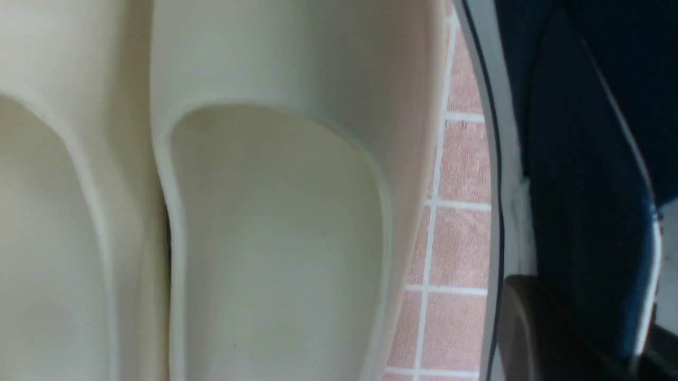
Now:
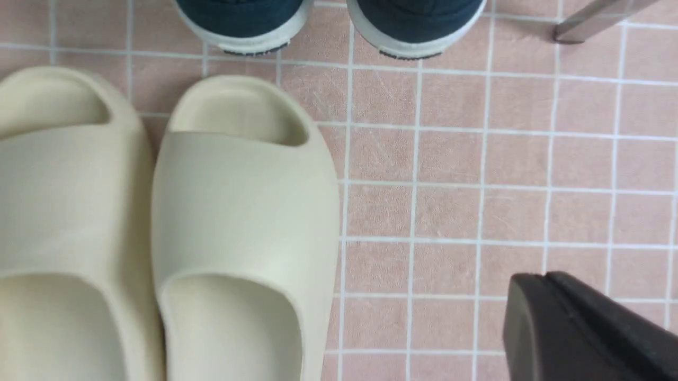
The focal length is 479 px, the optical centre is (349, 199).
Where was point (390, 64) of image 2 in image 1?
out of view
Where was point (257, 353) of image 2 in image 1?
[298, 269]
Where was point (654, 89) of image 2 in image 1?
out of view
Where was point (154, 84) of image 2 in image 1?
out of view
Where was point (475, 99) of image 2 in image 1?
out of view
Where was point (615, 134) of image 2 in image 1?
out of view
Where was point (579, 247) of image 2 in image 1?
out of view
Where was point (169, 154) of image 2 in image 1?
out of view
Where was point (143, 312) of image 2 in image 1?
[135, 194]
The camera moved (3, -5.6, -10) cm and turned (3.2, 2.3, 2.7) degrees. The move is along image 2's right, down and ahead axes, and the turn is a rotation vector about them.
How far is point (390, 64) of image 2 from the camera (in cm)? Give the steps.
In image 1: out of view, so can't triangulate
Estimated depth ~ 33.0 cm
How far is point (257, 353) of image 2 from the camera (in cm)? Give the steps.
In image 1: (298, 269)
Lens distortion: small
With the camera's turn undone = (298, 269) rotated by (-3.2, -2.3, -2.7) degrees = (282, 300)
Shift in y = 300 - 353 = -53 px
Pixels from centre = 300 - 199 = 101 px
Depth = (focal length * move down - pixels from centre * move ahead) / shift = (479 * (-5.6) - 101 * (-10)) / (-53) = (-2682.4 - (-1010)) / (-53) = -1672.4 / (-53) = 31.6 cm
